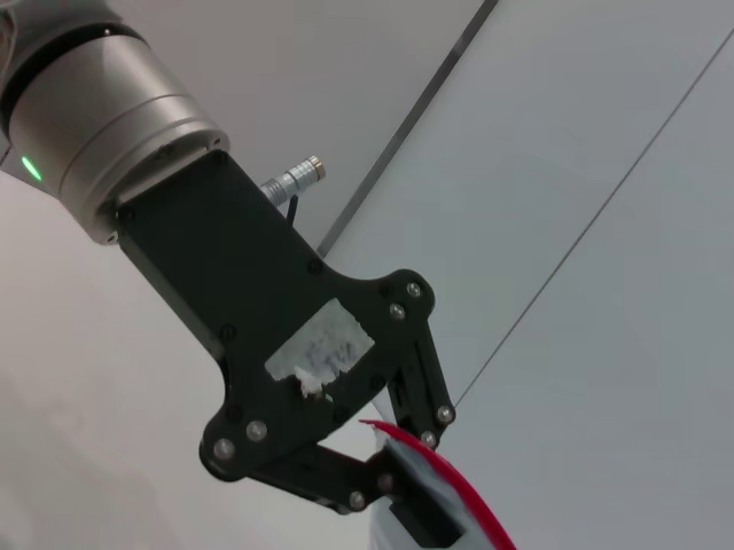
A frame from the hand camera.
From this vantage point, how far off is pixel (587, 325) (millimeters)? 705 millimeters
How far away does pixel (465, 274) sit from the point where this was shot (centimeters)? 85.4 centimeters
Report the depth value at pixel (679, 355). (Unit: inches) 24.7 inches
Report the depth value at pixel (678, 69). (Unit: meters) 0.726 meters
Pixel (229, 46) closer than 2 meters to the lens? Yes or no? yes
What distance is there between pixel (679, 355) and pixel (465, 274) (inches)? 11.3 inches
